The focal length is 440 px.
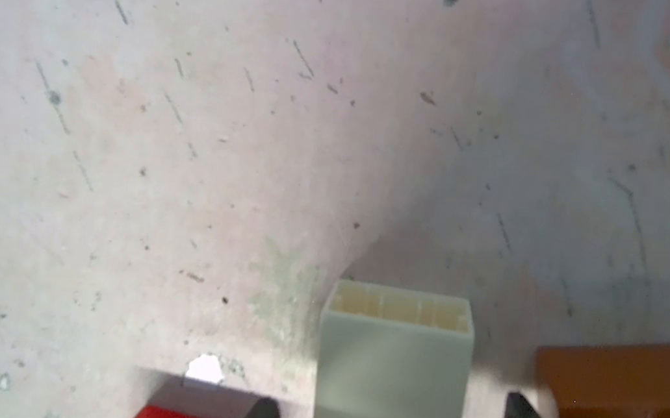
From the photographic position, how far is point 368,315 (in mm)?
95

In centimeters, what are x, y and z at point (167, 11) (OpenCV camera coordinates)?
(-3.7, -4.2, 9.9)

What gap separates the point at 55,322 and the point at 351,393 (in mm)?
84

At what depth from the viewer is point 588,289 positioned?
0.095m

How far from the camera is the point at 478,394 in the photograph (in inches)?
4.26

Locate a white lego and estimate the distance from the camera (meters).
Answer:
(391, 394), 0.096 meters

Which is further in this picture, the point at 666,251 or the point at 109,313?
the point at 109,313

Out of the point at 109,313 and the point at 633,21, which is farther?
the point at 109,313

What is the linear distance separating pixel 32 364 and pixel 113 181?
5.8cm

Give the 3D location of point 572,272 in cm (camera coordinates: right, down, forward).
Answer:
(5.4, 1.3, 9.5)

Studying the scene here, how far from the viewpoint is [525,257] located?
0.097 metres

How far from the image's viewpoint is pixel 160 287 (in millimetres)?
120

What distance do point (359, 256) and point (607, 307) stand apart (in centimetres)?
5.7

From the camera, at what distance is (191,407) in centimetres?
12.8

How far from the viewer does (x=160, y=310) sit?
0.398ft

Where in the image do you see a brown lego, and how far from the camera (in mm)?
[633, 402], 83 mm

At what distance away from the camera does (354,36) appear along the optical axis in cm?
9.2

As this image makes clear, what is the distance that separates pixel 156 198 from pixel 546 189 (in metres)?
0.092
